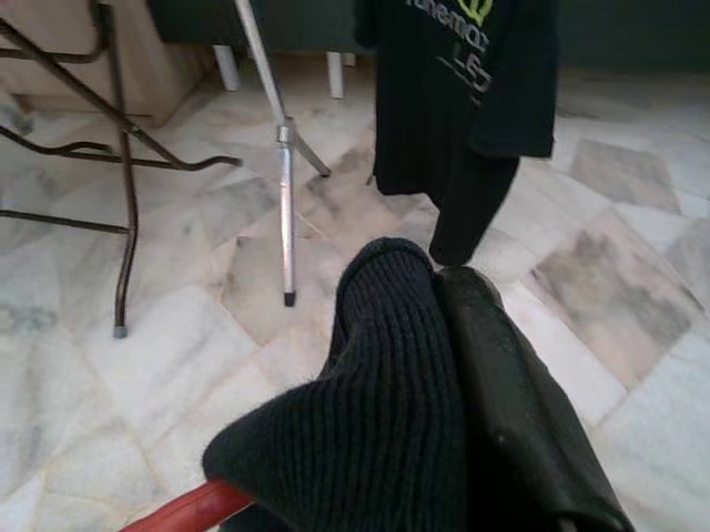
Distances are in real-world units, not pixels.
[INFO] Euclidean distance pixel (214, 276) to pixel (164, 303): 12 cm.
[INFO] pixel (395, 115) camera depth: 86 cm.
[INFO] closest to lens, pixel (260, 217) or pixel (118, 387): Pixel (118, 387).
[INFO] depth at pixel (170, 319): 98 cm.
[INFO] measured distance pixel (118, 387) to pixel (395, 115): 77 cm.
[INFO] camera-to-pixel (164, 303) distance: 101 cm.
